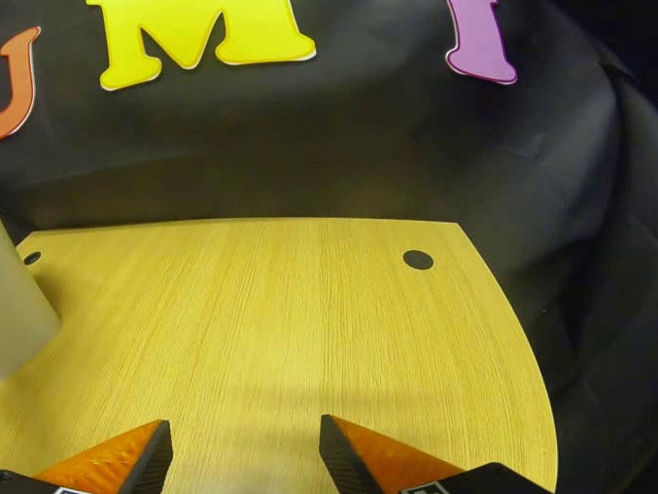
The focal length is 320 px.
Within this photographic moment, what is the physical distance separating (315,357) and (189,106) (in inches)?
18.87

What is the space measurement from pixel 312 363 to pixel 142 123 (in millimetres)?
519

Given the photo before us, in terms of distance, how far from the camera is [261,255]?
21.17 inches

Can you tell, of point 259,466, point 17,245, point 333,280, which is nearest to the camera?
point 259,466

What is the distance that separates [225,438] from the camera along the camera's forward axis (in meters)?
0.257

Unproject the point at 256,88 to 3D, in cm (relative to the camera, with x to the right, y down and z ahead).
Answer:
(-9.4, -29.3, 43.1)

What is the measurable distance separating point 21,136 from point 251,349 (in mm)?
691

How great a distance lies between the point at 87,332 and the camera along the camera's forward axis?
1.150ft

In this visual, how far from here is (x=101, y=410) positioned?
0.817 ft

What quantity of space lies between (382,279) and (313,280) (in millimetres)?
113

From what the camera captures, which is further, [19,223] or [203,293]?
[19,223]

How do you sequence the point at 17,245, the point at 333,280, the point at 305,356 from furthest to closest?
1. the point at 17,245
2. the point at 333,280
3. the point at 305,356

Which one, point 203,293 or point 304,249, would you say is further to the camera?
point 304,249

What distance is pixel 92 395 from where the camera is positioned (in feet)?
0.867

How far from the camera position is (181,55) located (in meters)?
0.373

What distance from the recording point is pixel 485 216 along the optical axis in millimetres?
621

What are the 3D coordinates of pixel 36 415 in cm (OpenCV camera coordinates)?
(-36.5, 24.4, 20.6)

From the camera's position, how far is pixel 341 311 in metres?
0.435

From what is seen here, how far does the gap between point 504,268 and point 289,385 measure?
622 millimetres

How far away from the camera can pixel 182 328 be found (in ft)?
1.261

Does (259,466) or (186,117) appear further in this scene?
(186,117)

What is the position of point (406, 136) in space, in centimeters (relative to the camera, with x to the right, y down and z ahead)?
(14.8, -22.0, 51.0)

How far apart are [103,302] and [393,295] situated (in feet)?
1.561
